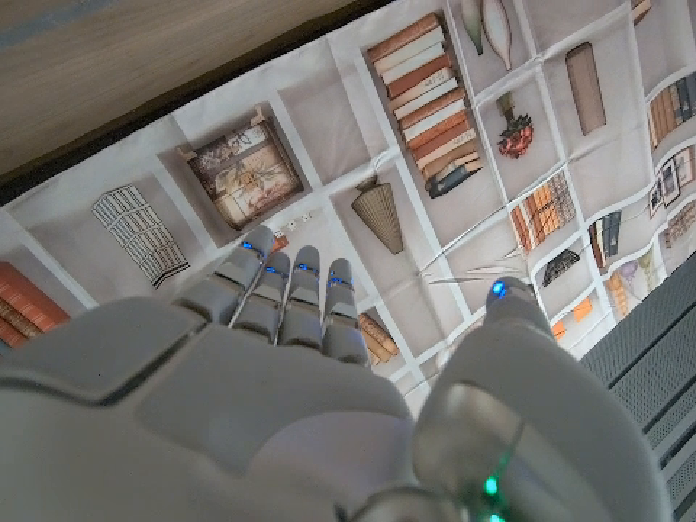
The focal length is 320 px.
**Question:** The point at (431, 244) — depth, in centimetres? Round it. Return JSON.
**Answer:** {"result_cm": 60}

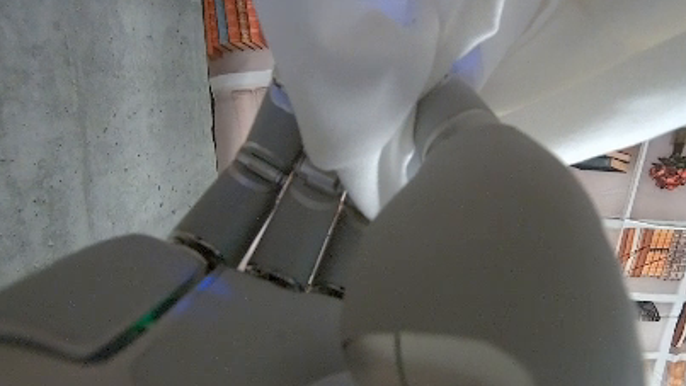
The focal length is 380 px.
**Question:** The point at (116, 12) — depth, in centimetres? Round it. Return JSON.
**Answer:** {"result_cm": 64}

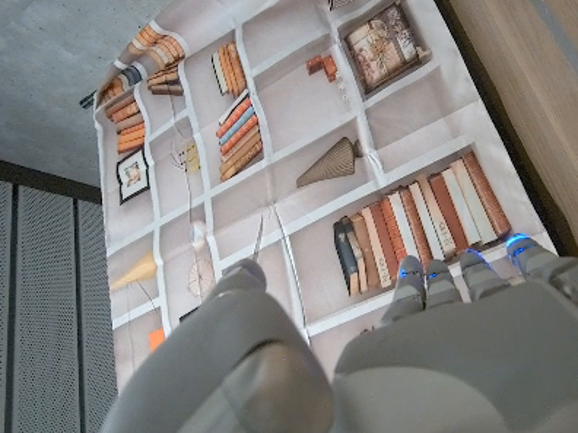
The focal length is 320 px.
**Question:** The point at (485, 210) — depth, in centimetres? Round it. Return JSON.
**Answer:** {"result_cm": 41}

